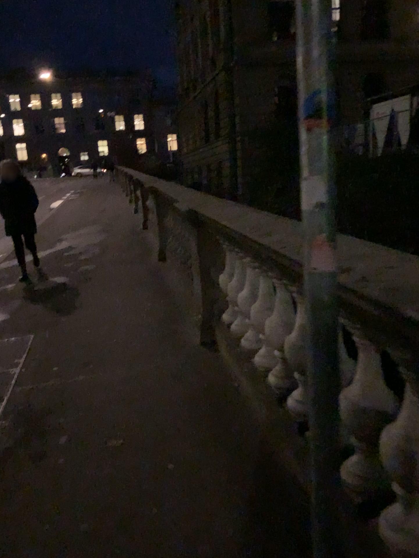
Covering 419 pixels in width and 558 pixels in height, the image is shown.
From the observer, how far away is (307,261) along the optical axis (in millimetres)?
1051

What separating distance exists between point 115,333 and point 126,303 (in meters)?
0.84

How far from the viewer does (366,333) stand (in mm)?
1399

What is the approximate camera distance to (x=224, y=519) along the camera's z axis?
1.85 meters

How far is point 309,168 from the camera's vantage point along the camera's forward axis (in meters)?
0.97

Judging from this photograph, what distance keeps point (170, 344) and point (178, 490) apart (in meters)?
1.66

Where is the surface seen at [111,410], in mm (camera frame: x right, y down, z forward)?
(-579, 773, 2743)

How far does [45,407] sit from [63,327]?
148 cm

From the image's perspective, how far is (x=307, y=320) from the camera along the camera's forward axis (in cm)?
108

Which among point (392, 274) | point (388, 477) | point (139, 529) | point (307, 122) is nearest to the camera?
point (307, 122)

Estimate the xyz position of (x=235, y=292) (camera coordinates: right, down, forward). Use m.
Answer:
(0.17, 0.08, 2.93)

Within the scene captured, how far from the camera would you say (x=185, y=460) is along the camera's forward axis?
7.34ft

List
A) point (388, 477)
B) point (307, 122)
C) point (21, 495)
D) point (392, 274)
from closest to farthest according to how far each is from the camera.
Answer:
point (307, 122) < point (392, 274) < point (388, 477) < point (21, 495)

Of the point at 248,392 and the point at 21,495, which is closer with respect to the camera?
the point at 21,495

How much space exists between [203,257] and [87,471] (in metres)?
1.81

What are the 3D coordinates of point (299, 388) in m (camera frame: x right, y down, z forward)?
(0.38, 0.47, 2.00)

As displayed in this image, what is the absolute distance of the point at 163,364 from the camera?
330 centimetres

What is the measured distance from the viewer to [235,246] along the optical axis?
270 cm

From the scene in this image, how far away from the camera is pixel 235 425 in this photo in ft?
8.15

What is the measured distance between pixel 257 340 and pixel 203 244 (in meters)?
1.11

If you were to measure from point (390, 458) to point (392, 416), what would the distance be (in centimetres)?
15

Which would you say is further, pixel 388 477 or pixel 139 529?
pixel 139 529
